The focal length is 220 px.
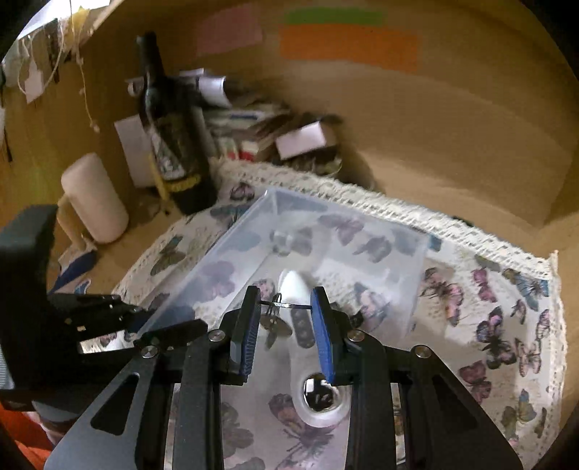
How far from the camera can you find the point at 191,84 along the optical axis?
229 millimetres

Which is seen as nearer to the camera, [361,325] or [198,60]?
[361,325]

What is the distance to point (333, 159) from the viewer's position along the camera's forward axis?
12.20 inches

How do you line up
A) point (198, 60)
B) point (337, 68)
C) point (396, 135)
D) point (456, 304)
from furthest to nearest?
point (198, 60), point (396, 135), point (337, 68), point (456, 304)

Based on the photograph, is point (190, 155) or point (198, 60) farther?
point (198, 60)

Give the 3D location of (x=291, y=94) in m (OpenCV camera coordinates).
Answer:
(0.012, -0.237, 0.308)

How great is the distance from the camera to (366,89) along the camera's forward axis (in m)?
0.252

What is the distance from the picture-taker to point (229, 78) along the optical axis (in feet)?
1.065

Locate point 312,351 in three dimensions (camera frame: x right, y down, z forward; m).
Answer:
(0.022, 0.086, 0.156)

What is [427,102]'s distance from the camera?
0.714 ft

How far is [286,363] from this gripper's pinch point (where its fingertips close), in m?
0.084

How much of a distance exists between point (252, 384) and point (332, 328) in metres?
0.127

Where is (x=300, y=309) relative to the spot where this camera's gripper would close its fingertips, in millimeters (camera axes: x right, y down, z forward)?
(14, 24, 58)

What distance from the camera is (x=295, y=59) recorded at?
25.9 cm

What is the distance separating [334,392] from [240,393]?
83 mm

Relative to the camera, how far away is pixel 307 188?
296 millimetres

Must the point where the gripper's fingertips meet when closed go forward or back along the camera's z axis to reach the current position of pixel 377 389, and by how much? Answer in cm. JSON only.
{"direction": "back", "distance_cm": 8.0}

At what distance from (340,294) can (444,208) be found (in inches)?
10.13

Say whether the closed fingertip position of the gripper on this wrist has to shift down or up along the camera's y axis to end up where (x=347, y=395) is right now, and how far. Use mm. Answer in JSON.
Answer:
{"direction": "down", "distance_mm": 71}

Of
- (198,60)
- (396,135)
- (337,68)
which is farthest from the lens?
(198,60)

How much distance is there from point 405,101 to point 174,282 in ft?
1.265

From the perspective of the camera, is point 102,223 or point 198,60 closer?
point 102,223

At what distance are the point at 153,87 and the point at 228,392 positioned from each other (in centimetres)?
34.9

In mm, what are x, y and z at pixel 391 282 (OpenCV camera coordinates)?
(116, 45, 219)

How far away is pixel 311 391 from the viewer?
0.128 meters

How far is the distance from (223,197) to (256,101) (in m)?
0.168

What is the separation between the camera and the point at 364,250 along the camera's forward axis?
0.779 feet
